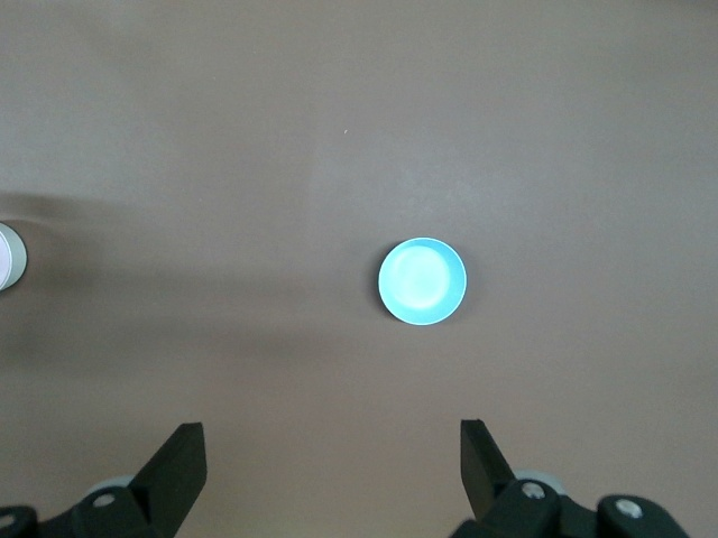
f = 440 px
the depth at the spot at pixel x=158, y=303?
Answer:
63.4 cm
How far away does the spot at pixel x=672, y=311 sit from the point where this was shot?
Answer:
64.6 cm
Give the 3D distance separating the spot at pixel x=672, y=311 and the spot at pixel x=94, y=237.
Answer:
86.0 cm
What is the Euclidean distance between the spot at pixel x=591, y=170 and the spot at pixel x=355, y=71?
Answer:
36.8 cm
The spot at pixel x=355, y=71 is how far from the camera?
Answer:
60.3 cm
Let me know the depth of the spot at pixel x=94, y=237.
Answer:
62.2 cm
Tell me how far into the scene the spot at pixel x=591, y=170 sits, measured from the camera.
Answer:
62.4 cm
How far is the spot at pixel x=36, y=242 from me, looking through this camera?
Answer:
62.1 cm
